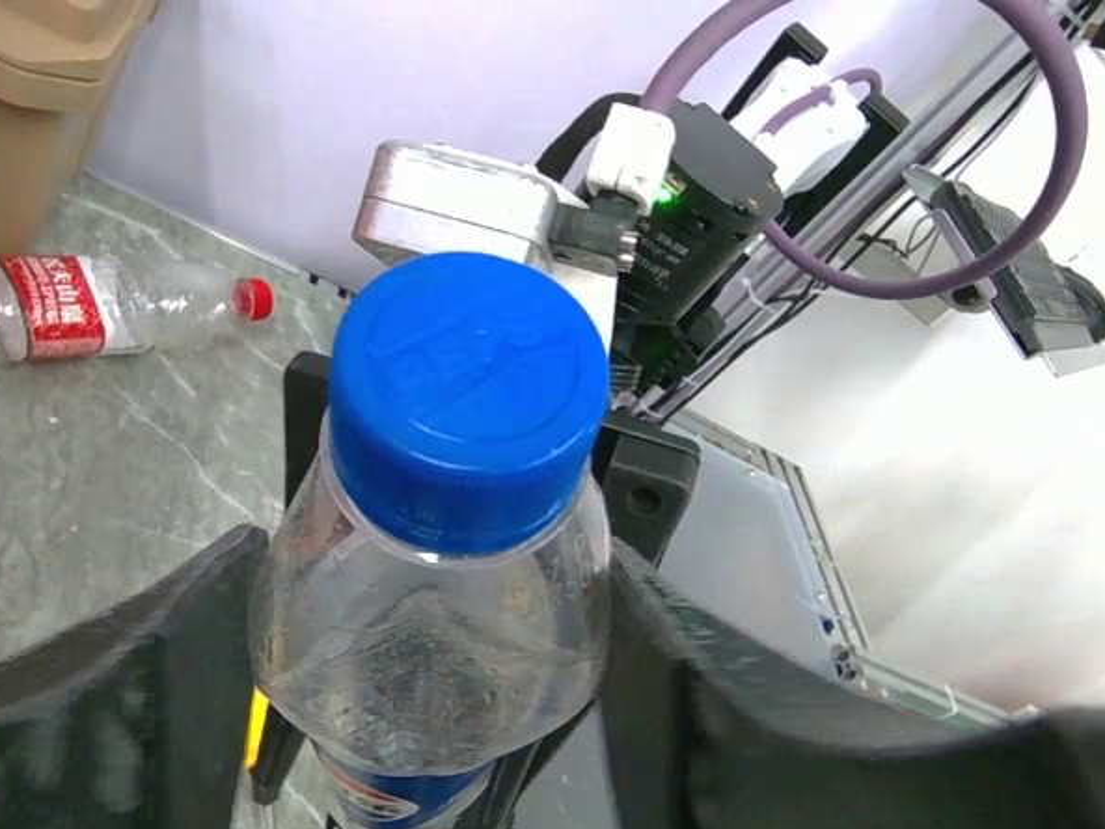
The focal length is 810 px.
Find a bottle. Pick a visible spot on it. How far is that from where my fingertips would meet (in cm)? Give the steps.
Where the fingertips would meet: pixel (432, 546), depth: about 14.9 cm
Bottle: pixel (10, 308), depth: about 46.8 cm
Ahead = object depth - fingertip depth = 46.8 - 14.9 = 31.9 cm
Right of the fingertips: about -26.1 cm
Down from the fingertips: about -10.2 cm
Straight-line distance = sqrt(ahead^2 + right^2 + down^2) = sqrt(31.9^2 + (-26.1)^2 + (-10.2)^2) = 42.5 cm
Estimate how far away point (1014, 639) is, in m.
1.738
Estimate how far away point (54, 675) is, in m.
0.080
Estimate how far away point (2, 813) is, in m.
0.063
